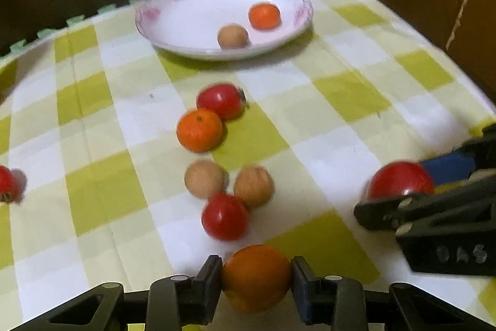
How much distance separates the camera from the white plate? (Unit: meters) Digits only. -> 0.309
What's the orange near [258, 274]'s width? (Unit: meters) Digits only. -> 0.033
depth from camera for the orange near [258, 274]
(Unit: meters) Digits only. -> 0.134
